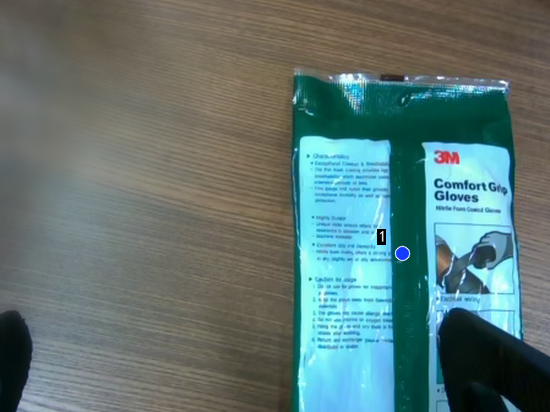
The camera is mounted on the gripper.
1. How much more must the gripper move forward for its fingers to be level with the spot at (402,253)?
11.4 cm
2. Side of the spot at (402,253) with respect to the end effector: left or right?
Right
